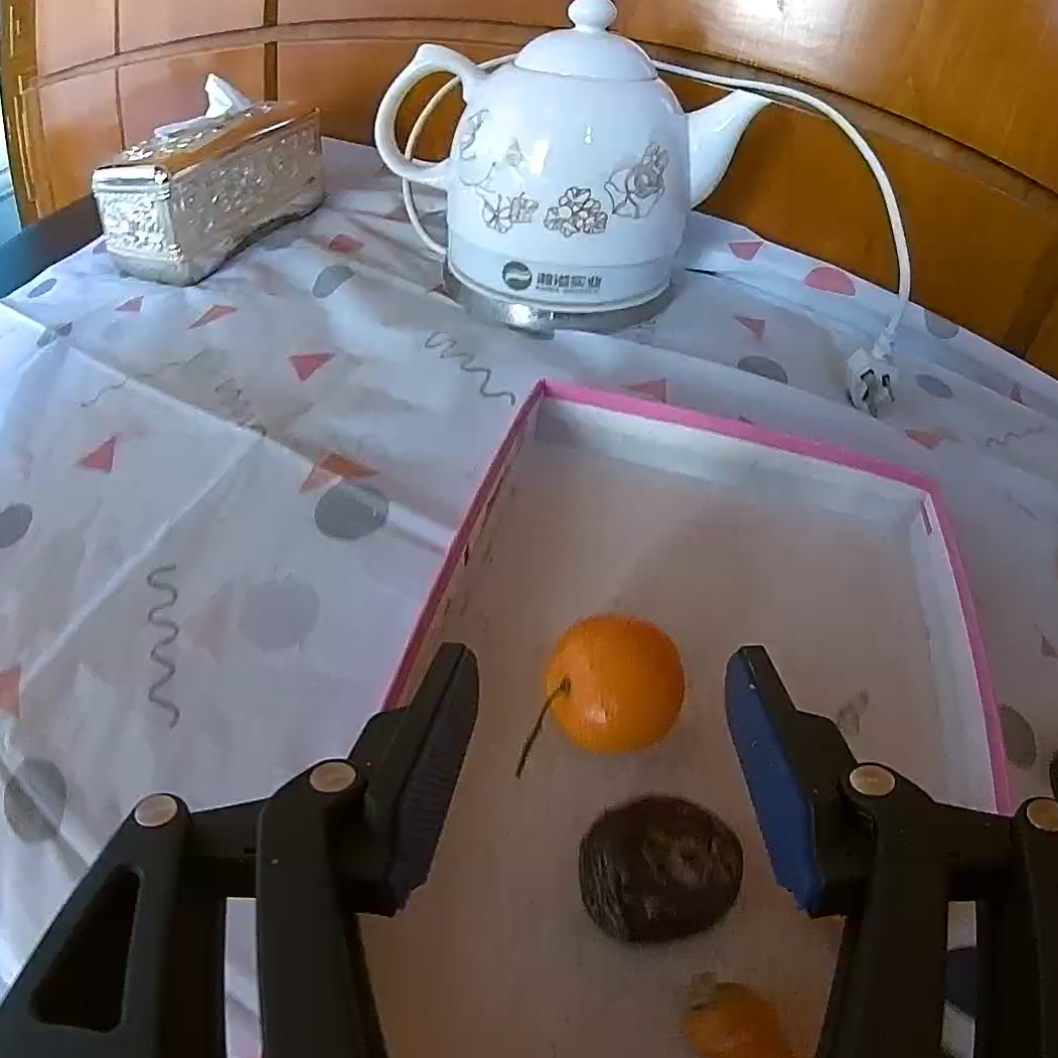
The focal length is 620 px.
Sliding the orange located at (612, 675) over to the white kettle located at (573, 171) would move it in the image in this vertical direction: up.
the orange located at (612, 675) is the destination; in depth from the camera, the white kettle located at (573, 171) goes closer
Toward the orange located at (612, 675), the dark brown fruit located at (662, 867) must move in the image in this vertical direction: up.
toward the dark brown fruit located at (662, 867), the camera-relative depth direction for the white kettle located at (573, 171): closer
